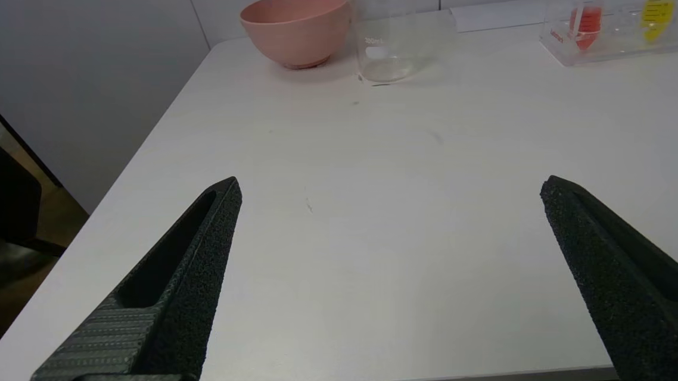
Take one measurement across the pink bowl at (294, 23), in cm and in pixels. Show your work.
Physical size ≈ 12.8 cm
Opposite edges: (249, 36), (349, 22)
Apparent size = √((349 - 249)² + (36 - 22)²) = 101 px
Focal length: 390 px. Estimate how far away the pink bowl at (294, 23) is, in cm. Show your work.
Distance = focal length × physical size / apparent size = 390 × 12.8 / 101 = 49.4 cm
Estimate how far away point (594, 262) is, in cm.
9.4
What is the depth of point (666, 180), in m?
0.29
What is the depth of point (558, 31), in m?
0.46
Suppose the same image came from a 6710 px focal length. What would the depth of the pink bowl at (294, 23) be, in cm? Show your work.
Distance = focal length × physical size / apparent size = 6710 × 12.8 / 101 = 850.4 cm
